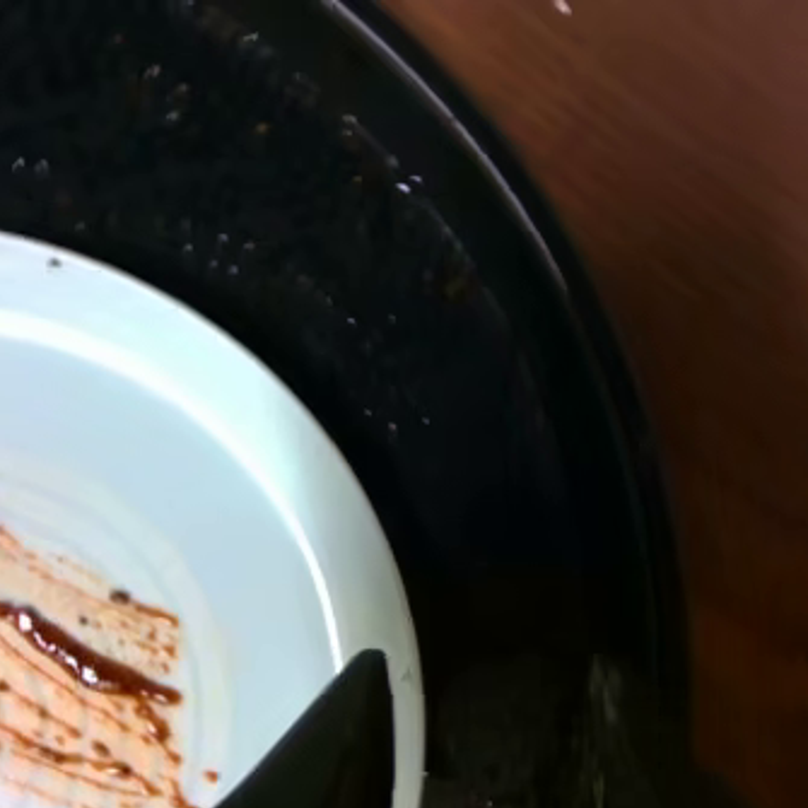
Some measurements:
Input: how far r the fingers from the plate at pixel (8,435)
Roughly is fine.
Output: roughly 4 inches
Input: What move in the gripper's own frame would carry the fingertips to the tray at pixel (437,288)? Roughly is fine.
Output: 0 inches left, 1 inch up, 4 inches forward
